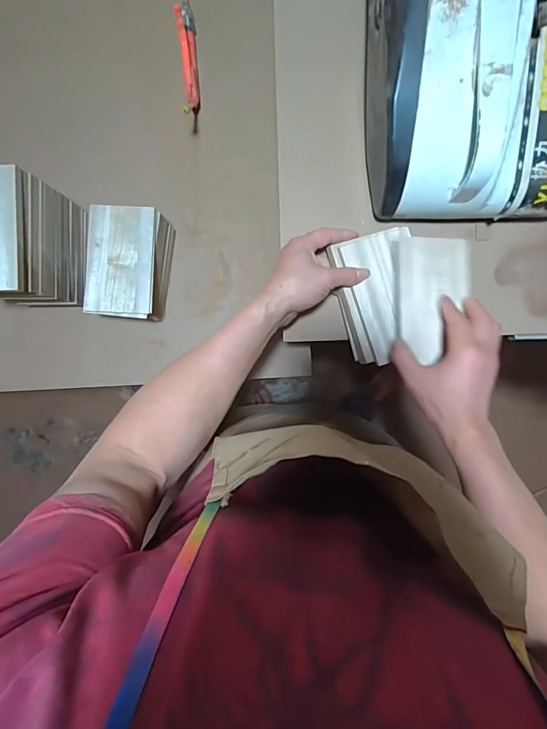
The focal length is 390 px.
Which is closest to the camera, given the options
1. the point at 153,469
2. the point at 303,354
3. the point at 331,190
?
the point at 153,469

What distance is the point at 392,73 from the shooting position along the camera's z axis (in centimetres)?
41.3

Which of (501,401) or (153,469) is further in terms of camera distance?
(501,401)

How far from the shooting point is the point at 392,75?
413 millimetres

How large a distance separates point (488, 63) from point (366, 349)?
31.8 cm

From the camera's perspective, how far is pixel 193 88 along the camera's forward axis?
65.9 cm

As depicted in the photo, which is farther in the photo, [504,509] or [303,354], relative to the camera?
[303,354]

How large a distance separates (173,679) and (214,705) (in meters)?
0.019

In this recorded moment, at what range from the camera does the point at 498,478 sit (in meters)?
0.410

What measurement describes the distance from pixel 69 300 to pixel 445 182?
0.572 m

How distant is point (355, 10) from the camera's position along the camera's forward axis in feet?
1.717

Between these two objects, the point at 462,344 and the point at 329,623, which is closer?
the point at 329,623

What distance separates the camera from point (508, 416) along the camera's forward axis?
1.582 meters

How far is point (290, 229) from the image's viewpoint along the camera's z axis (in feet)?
1.825

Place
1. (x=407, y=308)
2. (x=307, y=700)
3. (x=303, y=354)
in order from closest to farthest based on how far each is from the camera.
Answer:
1. (x=307, y=700)
2. (x=407, y=308)
3. (x=303, y=354)

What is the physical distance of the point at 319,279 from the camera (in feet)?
1.495

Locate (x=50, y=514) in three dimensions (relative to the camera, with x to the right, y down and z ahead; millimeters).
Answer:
(-147, 99, 259)

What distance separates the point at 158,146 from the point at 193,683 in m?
0.850

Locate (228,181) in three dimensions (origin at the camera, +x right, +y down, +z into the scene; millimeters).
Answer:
(-90, -371, 796)

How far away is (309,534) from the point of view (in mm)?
250

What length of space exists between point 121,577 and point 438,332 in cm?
42.4

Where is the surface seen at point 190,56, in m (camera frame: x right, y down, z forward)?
(-0.139, -0.512, 0.655)

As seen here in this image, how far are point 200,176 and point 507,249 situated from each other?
547 mm
